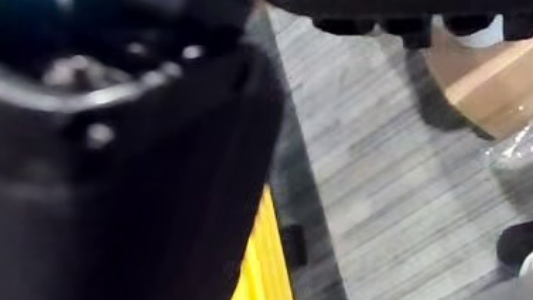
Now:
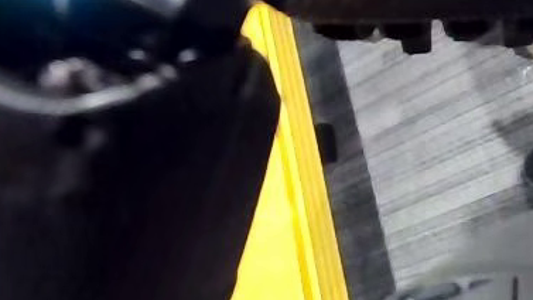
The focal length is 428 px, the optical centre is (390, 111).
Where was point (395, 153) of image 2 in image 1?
[366, 249]
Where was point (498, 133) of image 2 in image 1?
[468, 218]
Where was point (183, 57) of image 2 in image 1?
on the gripper
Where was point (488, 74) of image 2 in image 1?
[453, 158]
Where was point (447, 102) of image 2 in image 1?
[415, 190]
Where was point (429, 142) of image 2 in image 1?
[400, 233]
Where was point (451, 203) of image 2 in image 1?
[430, 297]
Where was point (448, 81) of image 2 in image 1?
[415, 168]
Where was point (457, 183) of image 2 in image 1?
[433, 274]
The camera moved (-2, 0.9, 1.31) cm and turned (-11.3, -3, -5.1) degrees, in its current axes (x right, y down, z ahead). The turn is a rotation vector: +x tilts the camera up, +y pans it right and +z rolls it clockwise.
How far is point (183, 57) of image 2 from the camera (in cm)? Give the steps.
In image 1: it moves with the camera, so can't triangulate
Depth by eye ~ 5.1 cm
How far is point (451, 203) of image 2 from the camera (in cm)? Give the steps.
In image 1: (430, 297)
Lens distortion: small
Corrected for the turn = (430, 297) rotated by (11.3, 3, 5.1) degrees = (437, 208)
Shift in x = 437 - 451 = -14 px
Pixels from centre = 437 - 390 = 47 px
Depth = (focal length * move right - pixels from centre * move ahead) / shift = (428 * (-2) - 47 * 1.31) / (-14) = (-856 - 61.57) / (-14) = -917.57 / (-14) = 65.5 cm
